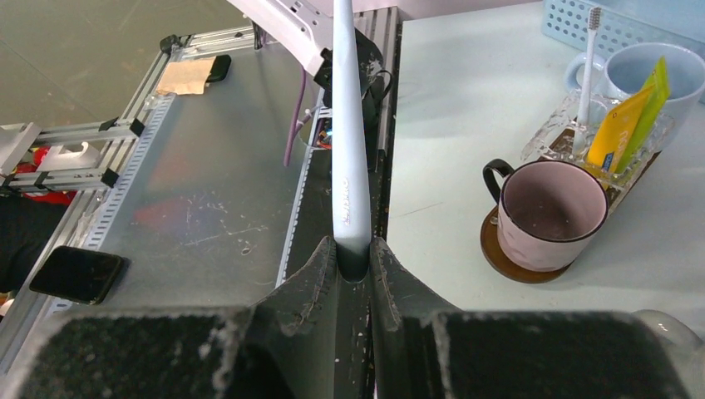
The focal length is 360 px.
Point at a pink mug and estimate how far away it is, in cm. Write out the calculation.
Position in the image: (551, 199)
Edges: (545, 160), (545, 271)
Span in pixels = 271 - 160 = 111 px
Real span ~ 11.0 cm
Depth = focal length * real span / span in pixels = 360 * 11.0 / 111 = 35.7 cm
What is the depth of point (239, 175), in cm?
59.5
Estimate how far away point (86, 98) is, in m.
1.74
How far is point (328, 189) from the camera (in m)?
0.53
